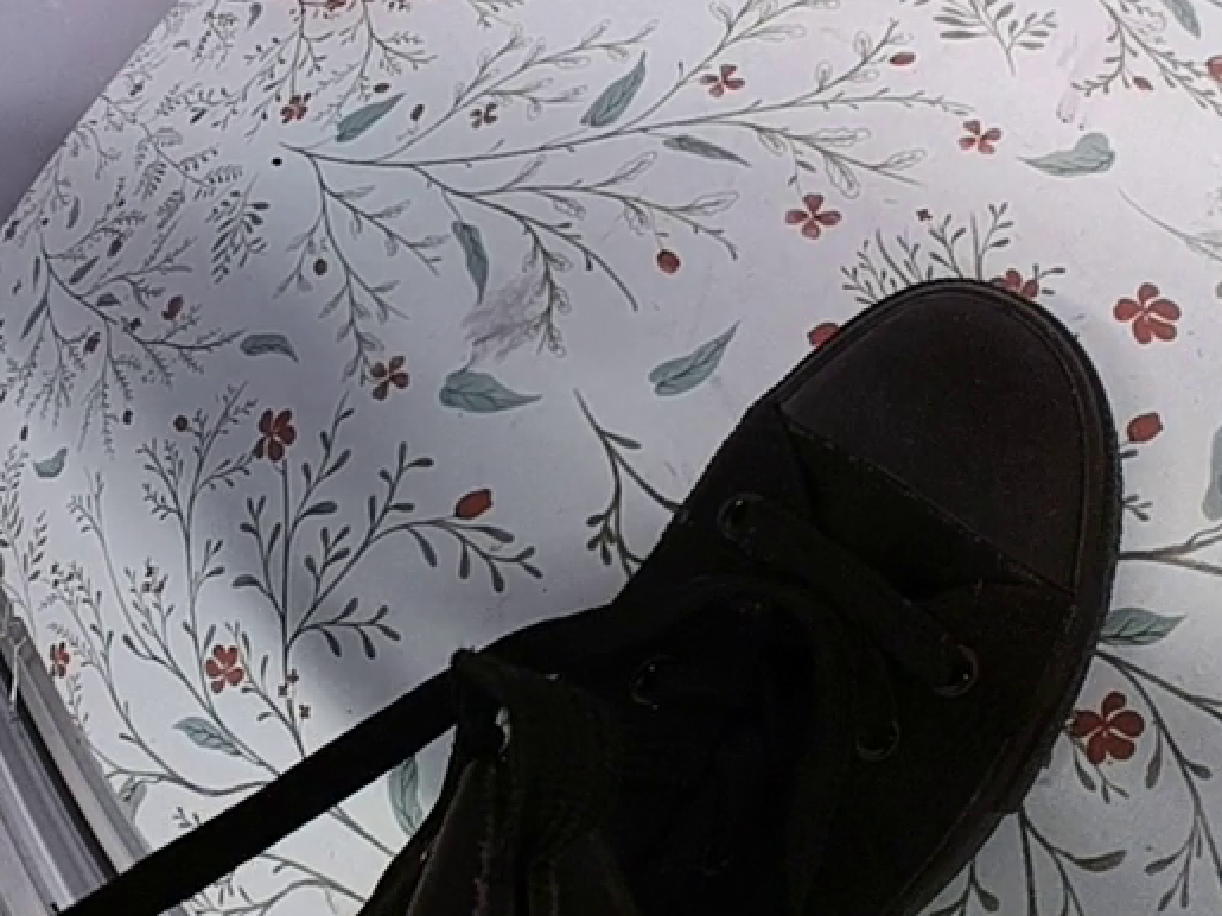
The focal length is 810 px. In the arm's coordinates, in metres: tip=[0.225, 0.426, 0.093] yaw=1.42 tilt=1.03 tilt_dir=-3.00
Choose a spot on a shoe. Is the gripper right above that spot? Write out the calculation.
Shoe: pixel (762, 748)
Going straight down, the gripper lands at: (598, 788)
Error right in the image ~ 0.025 m
Error up in the image ~ 0.005 m
Image right, in the arm's axes = (cos(yaw), sin(yaw)) = (cos(1.42), sin(1.42)) = (0.150, 0.989)
Image up, in the arm's axes = (-sin(yaw), cos(yaw)) = (-0.989, 0.150)
Move = error right * image right + error up * image up = 0.025 * (0.150, 0.989) + 0.005 * (-0.989, 0.150) = (-0.001, 0.025) m
New position = tip + move = (0.225, 0.426) + (-0.001, 0.025) = (0.224, 0.451) m
Distance to move = sqrt((-0.001)**2 + 0.025**2) = 0.025 m
Lined up (within 0.02 m)? 0.025 >= 0.02, so no
